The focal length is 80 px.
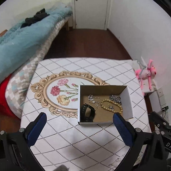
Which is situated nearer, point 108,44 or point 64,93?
point 64,93

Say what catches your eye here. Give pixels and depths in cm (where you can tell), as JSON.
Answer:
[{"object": "checked cloth", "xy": [78, 138], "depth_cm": 23.3}, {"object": "open white cardboard box", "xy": [129, 105], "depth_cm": 24.4}, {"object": "blue blanket", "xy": [13, 52]}, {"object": "black watch", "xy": [87, 113], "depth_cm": 28.1}, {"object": "yellow bead bracelet", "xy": [110, 107]}, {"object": "dark silver chain bracelet", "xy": [115, 98]}]

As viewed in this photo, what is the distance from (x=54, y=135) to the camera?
0.755ft

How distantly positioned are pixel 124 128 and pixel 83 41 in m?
1.60

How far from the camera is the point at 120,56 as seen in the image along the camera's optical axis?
1.21 meters

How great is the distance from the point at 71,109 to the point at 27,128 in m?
0.23

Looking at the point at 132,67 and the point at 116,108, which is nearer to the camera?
the point at 116,108

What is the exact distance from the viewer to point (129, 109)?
239 millimetres

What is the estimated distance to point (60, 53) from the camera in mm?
1149

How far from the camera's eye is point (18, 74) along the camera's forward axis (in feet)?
1.07

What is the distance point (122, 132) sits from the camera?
78mm

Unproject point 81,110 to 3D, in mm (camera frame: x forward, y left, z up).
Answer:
(227, 12, -73)

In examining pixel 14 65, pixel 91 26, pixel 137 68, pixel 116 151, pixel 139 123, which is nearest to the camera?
pixel 116 151

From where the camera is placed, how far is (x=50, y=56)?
3.614 ft

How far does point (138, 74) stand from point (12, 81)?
3.364 ft

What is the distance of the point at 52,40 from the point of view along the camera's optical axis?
0.64 meters

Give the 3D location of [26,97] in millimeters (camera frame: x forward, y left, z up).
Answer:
(295, 272, -52)

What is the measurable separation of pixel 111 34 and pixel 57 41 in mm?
1315
